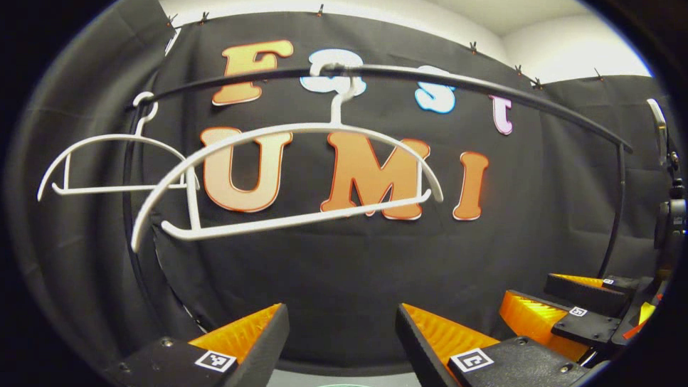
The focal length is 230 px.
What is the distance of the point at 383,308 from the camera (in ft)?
2.550

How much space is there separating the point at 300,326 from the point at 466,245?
755mm

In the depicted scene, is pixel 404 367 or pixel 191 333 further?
pixel 404 367

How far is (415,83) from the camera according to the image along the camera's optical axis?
26.88 inches

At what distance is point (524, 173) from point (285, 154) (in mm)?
866

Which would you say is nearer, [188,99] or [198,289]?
[188,99]

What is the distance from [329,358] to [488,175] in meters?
1.126

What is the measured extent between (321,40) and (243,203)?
2.390 feet

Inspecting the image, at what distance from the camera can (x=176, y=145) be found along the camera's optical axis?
0.643m

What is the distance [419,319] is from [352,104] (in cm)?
68.4

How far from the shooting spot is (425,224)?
0.749m

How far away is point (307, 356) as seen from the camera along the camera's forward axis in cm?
78.6

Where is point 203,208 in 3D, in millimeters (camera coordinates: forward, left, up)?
(708, 505, -57)

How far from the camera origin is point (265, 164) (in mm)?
674

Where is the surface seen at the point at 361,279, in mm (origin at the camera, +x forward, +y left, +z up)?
(757, -63, -350)

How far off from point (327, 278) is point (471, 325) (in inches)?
30.76

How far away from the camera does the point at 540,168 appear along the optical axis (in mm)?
635

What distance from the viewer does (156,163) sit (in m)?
0.610

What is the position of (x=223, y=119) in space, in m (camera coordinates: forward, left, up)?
(0.637, 0.397, 0.279)

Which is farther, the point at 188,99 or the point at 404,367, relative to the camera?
the point at 404,367

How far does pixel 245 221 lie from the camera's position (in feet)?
2.327
